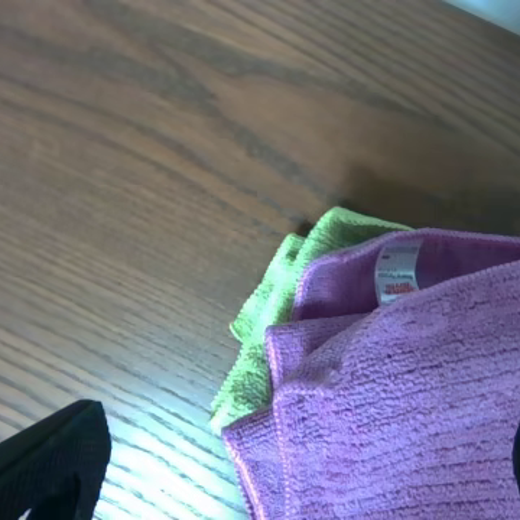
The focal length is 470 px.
The side-to-side move that centers the gripper on the purple cloth @ (x=410, y=377) is 0.041 m to the right.
The horizontal offset in the image from the tool tip to the tag @ (x=395, y=267) is 0.043 m to the right.
Measured along the approach axis, the fingertips are short of the purple cloth @ (x=410, y=377) by 0.072 m.
